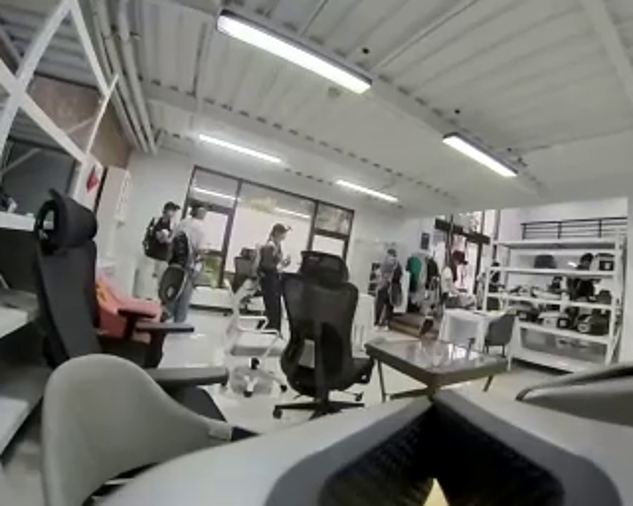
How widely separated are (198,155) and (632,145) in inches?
223.53

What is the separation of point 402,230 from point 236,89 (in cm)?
340.9

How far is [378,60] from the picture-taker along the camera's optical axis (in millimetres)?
2142

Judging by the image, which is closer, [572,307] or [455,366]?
[455,366]

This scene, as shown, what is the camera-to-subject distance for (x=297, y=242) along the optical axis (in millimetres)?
4904

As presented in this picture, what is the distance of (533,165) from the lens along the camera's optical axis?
291.8 centimetres

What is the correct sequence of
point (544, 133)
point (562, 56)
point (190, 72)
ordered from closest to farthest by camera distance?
point (562, 56) < point (544, 133) < point (190, 72)

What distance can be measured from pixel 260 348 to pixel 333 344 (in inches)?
29.24

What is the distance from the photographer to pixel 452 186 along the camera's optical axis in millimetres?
4365

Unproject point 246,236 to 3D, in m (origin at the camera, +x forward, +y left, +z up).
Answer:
(4.846, 1.101, 0.258)

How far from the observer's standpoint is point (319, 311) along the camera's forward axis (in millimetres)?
1672

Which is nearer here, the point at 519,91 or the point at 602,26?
the point at 602,26

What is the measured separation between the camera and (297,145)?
392.2 cm

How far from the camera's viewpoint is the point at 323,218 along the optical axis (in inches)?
193.49

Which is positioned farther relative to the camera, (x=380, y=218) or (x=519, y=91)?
(x=380, y=218)

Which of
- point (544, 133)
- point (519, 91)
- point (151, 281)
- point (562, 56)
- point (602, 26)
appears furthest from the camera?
point (151, 281)

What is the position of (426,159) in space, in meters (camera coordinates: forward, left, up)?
(3.644, -1.397, 1.270)

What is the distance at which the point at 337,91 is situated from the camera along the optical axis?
2726mm

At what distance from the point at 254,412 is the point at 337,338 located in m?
0.909

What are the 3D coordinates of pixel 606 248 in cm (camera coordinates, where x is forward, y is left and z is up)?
(237.9, -331.6, 4.4)

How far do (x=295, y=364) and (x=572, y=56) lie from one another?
108.18 inches

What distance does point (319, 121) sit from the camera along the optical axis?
133.05 inches

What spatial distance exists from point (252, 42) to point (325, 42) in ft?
1.984
